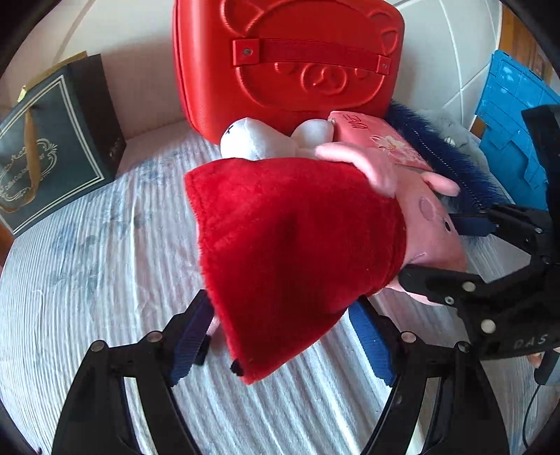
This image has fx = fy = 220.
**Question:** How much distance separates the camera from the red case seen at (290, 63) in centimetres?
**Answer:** 17.9 centimeters

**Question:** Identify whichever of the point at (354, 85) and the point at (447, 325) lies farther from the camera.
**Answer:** The point at (354, 85)

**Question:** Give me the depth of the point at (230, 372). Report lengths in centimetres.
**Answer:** 11.4 centimeters

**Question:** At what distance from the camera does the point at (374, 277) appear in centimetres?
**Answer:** 10.0 centimeters

